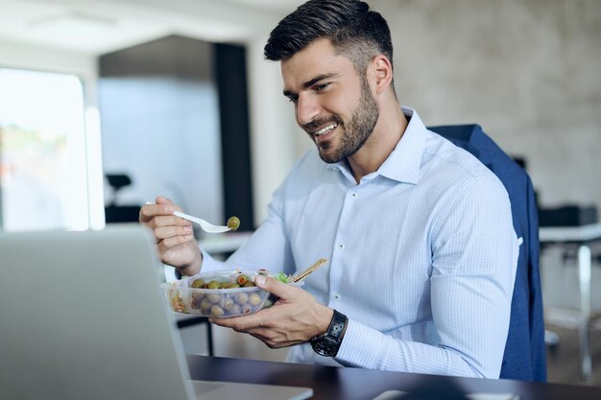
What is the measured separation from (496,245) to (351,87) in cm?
47

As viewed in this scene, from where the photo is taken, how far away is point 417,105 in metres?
6.12

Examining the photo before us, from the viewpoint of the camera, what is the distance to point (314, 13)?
1.40m

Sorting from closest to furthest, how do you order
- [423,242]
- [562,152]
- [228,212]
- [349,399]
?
[349,399] < [423,242] < [562,152] < [228,212]

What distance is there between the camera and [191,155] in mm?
7133

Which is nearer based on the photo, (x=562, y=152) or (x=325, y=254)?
(x=325, y=254)

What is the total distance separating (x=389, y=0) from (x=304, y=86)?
17.6ft

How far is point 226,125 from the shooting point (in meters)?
7.30

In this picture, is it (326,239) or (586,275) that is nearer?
(326,239)

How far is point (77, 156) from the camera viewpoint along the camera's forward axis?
317 inches

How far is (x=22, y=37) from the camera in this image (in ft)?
23.8

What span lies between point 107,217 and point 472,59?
3.35m

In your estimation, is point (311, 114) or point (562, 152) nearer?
point (311, 114)

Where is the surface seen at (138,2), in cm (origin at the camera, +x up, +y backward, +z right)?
(182, -603, -148)

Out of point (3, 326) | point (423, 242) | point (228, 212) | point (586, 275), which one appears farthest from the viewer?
point (228, 212)

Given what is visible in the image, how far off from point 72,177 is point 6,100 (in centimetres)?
121

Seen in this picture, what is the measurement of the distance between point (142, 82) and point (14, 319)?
676 centimetres

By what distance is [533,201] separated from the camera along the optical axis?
1.44m

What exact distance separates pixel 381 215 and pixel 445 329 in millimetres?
313

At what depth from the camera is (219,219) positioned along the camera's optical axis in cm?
722

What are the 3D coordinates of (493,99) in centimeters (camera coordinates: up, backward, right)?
(85, -555, 164)

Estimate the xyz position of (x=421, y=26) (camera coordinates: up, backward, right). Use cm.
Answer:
(161, -609, 113)

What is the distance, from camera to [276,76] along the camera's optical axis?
7215mm
